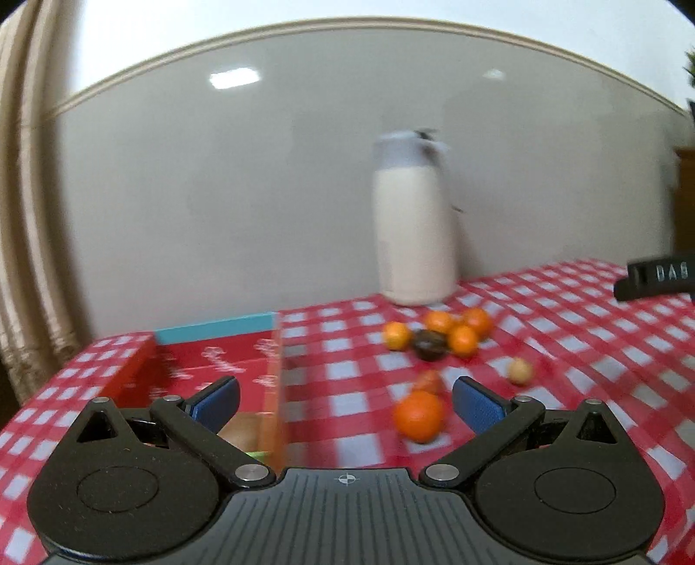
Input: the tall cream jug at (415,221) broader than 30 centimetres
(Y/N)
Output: N
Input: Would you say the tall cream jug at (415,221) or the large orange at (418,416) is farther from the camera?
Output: tall cream jug
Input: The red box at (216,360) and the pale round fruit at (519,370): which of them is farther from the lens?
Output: red box
